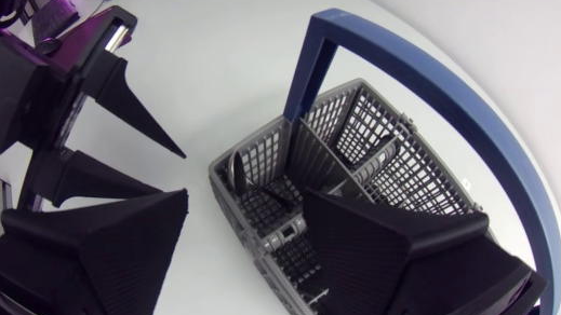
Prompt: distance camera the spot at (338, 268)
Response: 0.079 m

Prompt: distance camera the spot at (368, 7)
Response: 0.480 m

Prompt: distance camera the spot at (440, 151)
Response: 0.313 m

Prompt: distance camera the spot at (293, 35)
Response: 0.403 m

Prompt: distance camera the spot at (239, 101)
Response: 0.326 m

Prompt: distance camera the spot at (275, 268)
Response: 0.131 m

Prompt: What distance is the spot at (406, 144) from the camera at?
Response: 0.189 m

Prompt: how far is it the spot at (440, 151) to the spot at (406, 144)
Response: 0.182 m

